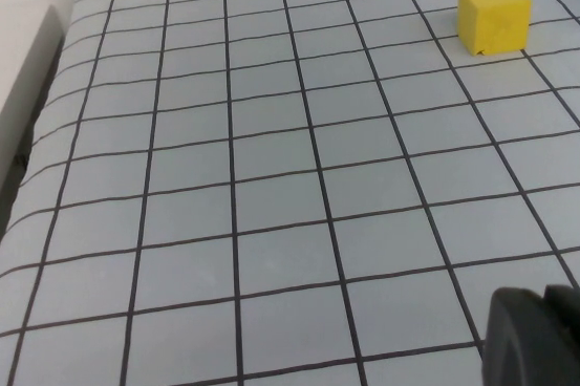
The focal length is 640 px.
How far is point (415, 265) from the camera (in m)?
0.31
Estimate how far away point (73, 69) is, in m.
0.49
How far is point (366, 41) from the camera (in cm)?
47.9
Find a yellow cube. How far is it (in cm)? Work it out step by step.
Position in the image: (492, 15)
Endpoints: (457, 16), (530, 16)
Apparent size = 530 - 457 = 73 px
Physical size ≈ 4.9 cm
Depth = focal length × physical size / apparent size = 640 × 4.9 / 73 = 43.0 cm
